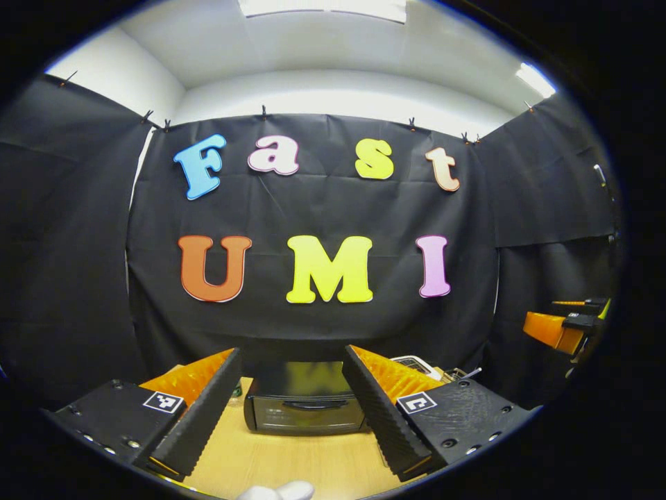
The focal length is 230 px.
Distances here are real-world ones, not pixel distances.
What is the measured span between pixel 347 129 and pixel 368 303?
848 millimetres

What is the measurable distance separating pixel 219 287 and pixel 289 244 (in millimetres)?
313

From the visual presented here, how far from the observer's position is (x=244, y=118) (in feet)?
2.64

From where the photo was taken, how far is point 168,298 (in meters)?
0.65

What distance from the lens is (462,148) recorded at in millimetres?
962

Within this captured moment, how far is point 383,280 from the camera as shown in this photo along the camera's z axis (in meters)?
0.82

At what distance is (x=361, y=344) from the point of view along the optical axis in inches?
29.77

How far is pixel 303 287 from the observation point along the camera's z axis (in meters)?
0.77

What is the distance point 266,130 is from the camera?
32.13 inches

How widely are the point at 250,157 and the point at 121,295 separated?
0.82 m

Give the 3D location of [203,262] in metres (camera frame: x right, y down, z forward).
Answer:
(-0.471, 0.050, 0.711)

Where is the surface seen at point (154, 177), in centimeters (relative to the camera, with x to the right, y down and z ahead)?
(-75.4, -37.4, 67.9)

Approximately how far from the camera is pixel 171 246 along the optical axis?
686 millimetres

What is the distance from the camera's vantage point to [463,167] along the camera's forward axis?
3.088 feet

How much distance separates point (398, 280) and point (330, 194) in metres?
0.46

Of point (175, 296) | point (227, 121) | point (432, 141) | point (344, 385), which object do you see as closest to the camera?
point (344, 385)

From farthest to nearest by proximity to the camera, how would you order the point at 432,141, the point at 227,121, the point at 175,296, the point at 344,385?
the point at 432,141, the point at 227,121, the point at 175,296, the point at 344,385

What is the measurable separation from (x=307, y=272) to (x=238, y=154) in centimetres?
62.4

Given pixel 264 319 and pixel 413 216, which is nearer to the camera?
pixel 264 319

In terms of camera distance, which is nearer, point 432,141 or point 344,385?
point 344,385

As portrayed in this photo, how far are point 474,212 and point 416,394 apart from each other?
1.09 meters

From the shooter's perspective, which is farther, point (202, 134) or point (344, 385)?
point (202, 134)

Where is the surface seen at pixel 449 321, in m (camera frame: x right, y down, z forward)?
(0.519, 0.341, 0.823)
